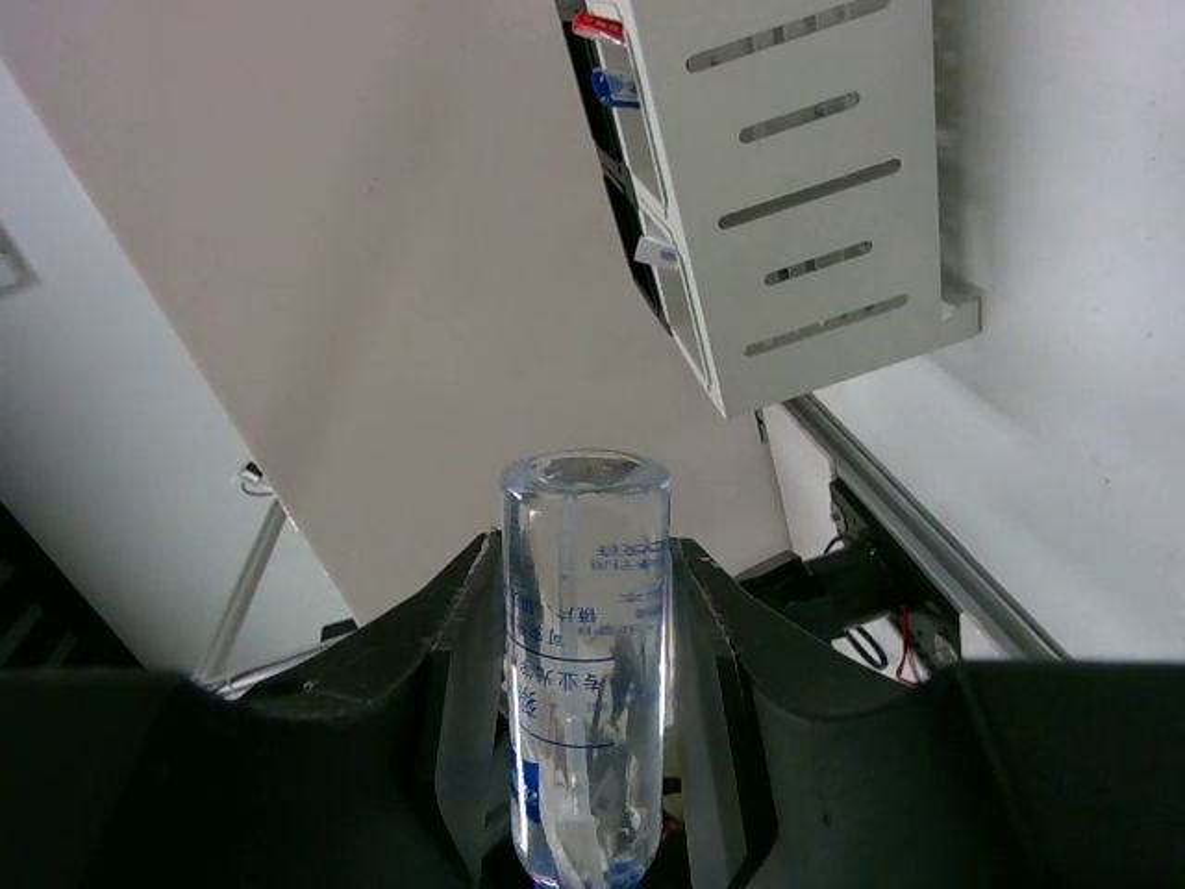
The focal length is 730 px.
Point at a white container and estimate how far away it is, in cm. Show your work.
Position in the image: (815, 204)
Opposite edges: (639, 215), (936, 134)
Apparent size = sqrt((936 - 639)^2 + (215 - 134)^2) = 308 px
Real size: about 13.4 cm
Distance from the camera = focal length * real size / apparent size = 730 * 13.4 / 308 = 31.8 cm
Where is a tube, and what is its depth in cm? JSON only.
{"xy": [584, 686], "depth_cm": 13.4}
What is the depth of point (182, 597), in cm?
205.0
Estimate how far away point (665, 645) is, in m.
0.141
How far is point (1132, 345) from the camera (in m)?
0.255
